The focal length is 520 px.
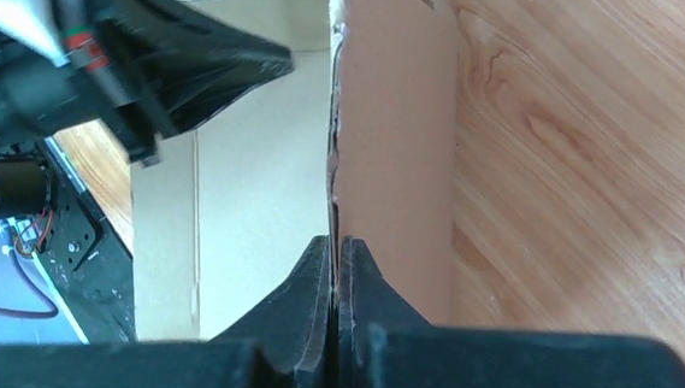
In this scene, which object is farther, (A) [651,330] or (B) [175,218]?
(B) [175,218]

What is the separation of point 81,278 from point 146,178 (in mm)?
240

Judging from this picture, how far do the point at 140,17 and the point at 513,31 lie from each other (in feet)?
0.74

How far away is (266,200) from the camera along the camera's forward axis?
364mm

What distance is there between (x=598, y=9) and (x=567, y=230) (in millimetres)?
135

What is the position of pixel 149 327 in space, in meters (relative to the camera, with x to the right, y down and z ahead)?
(-0.146, 0.101, 0.390)

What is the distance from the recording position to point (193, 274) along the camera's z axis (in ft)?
1.24

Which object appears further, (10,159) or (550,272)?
(10,159)

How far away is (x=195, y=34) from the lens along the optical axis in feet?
0.84

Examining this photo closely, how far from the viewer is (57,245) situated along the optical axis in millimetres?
556

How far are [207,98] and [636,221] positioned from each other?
0.26m

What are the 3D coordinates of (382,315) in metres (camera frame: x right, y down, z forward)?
(0.007, 0.021, 0.088)

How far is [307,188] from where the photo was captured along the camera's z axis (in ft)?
1.19

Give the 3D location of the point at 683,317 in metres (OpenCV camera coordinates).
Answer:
(0.200, 0.072, 0.304)

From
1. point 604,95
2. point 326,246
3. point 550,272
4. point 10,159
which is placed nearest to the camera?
point 326,246

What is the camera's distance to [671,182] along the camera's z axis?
0.30 meters

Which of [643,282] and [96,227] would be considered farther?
[96,227]

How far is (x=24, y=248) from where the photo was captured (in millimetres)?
582

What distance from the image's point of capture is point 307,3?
34.0cm

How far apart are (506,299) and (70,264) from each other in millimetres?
450

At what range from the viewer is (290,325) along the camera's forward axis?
0.08m

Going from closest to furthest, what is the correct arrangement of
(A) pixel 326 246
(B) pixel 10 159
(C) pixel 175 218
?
(A) pixel 326 246
(C) pixel 175 218
(B) pixel 10 159

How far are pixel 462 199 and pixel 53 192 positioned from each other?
1.431 feet
